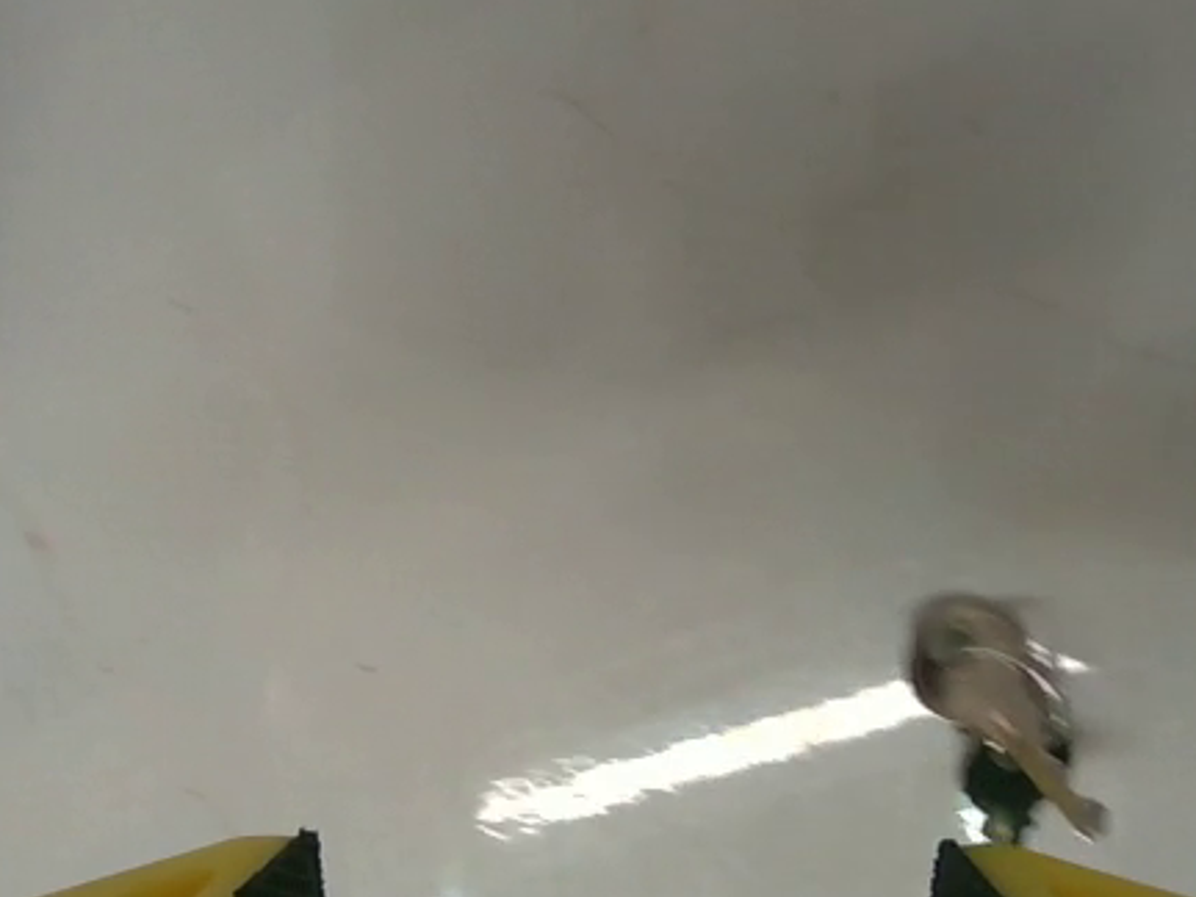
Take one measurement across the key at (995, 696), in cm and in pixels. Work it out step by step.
True size ≈ 2.9 cm
Endpoints: (944, 593), (1049, 803)
Size in the image = √((1049 - 944)² + (803 - 593)²) = 235 px
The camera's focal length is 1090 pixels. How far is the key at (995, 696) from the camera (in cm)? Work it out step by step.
Depth = focal length × true size / size in the image = 1090 × 2.9 / 235 = 13.5 cm
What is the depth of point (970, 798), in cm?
13.6
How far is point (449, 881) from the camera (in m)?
0.17
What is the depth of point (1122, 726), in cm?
12.8
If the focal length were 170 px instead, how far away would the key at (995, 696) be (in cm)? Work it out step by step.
Depth = focal length × true size / size in the image = 170 × 2.9 / 235 = 2.1 cm
